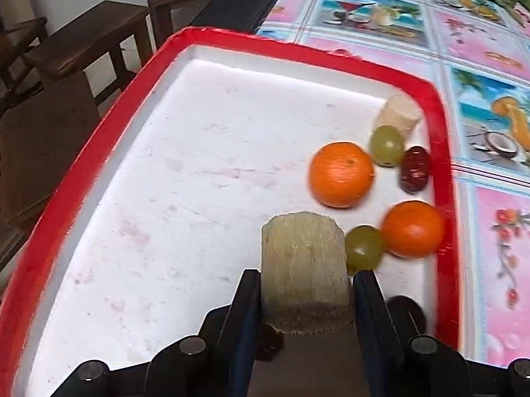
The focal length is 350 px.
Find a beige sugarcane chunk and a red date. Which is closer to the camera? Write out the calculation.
Beige sugarcane chunk: at (302, 266), depth ≈ 11.1 cm
Red date: at (415, 168), depth ≈ 20.7 cm
Depths: 11.1 < 20.7
Closer to the camera: beige sugarcane chunk
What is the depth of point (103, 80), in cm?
127.1
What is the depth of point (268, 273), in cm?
11.3
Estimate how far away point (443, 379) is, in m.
0.065
